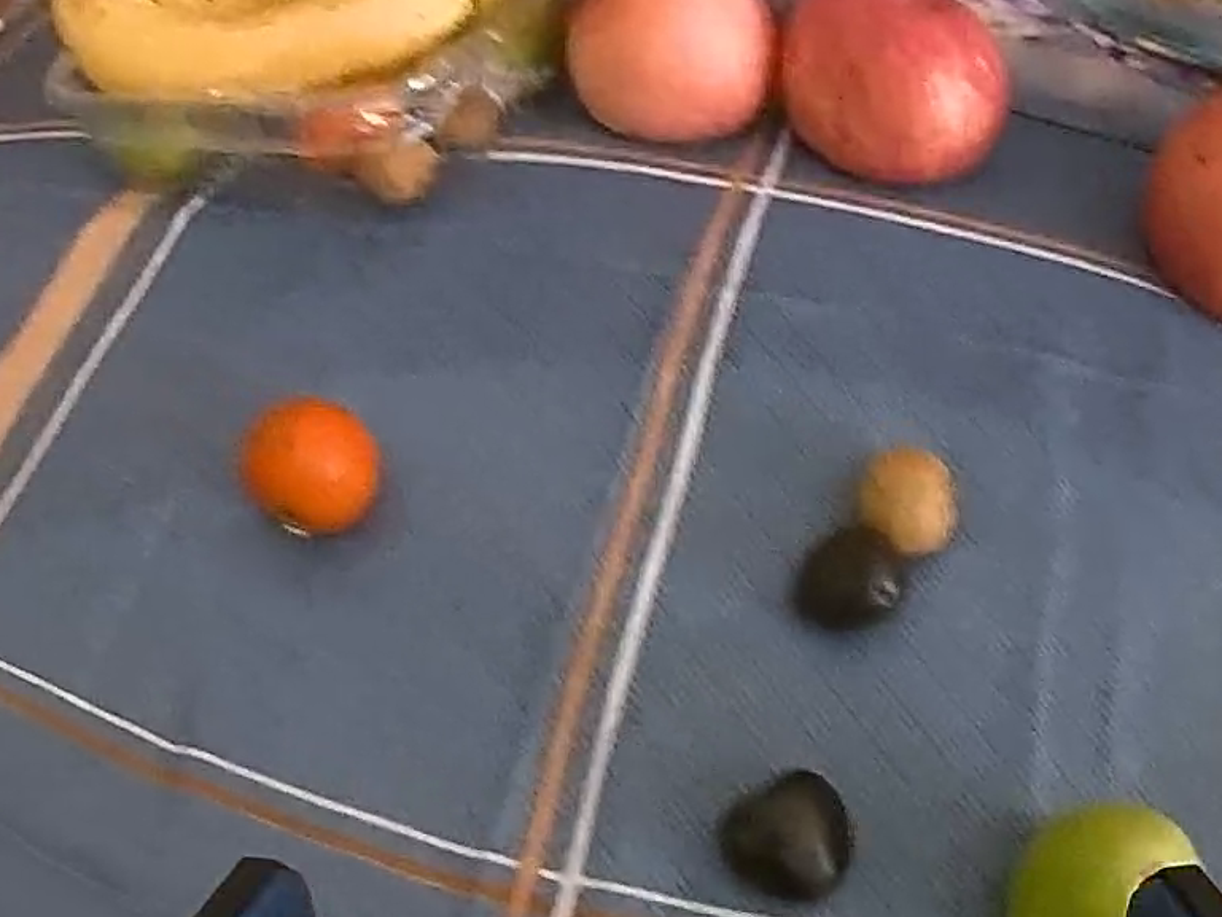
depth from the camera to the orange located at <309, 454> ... 22.4 centimetres
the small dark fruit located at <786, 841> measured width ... 2.6 centimetres
